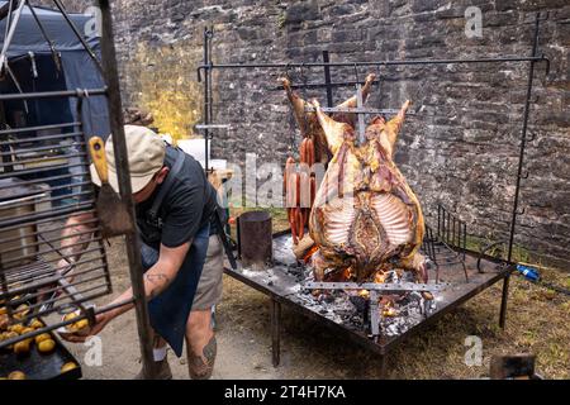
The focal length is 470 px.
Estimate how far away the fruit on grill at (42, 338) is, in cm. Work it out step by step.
Edges: (34, 339), (50, 335)
Real span ≈ 9.1 cm
Apparent span = sqrt((50 - 34)^2 + (339 - 335)^2) = 16 px
Depth = focal length * real span / apparent span = 470 * 9.1 / 16 = 267.3 cm
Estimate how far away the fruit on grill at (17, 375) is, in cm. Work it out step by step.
Edges: (7, 375), (26, 375)
Real span ≈ 8.7 cm
Apparent span = 26 - 7 = 19 px
Depth = focal length * real span / apparent span = 470 * 8.7 / 19 = 215.2 cm
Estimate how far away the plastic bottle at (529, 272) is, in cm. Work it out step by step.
Edges: (516, 269), (540, 276)
Real span ≈ 24.7 cm
Apparent span = sqrt((540 - 516)^2 + (276 - 269)^2) = 25 px
Depth = focal length * real span / apparent span = 470 * 24.7 / 25 = 464.4 cm
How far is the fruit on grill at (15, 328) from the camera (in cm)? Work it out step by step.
Edges: (7, 328), (24, 328)
Real span ≈ 8.9 cm
Apparent span = 24 - 7 = 17 px
Depth = focal length * real span / apparent span = 470 * 8.9 / 17 = 246.1 cm
